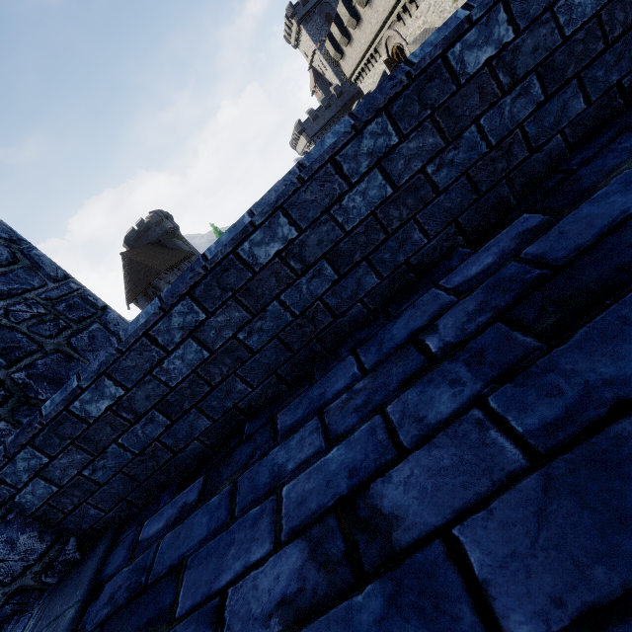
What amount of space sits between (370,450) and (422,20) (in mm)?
26483

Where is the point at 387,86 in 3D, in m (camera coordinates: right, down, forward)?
(0.37, -1.20, 1.65)

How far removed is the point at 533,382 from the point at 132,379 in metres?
2.14

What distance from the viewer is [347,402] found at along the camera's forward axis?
65.4 inches

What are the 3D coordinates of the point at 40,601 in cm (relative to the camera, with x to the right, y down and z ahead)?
(-204, 212, 234)

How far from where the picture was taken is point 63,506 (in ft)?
7.55

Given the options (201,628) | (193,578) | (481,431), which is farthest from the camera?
(193,578)

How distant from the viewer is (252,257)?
1.86 m

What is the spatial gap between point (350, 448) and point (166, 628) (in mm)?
1145

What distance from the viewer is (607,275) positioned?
1.16 m

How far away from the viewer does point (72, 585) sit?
2.17 meters

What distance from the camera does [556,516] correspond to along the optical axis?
2.52 ft

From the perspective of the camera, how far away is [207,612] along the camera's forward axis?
1272 millimetres

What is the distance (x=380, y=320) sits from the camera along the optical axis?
6.57 feet

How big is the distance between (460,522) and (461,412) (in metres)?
0.36

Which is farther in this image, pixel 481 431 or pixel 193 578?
pixel 193 578

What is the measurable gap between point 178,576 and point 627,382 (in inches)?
81.0

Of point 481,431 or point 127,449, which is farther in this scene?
point 127,449

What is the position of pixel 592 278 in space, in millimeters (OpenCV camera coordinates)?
(1044, -140, 1195)

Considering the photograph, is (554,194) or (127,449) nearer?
(554,194)

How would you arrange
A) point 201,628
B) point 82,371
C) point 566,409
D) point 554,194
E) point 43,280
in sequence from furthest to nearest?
point 43,280
point 82,371
point 554,194
point 201,628
point 566,409

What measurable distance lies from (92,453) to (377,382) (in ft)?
6.69

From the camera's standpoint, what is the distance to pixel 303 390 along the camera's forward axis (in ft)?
6.59
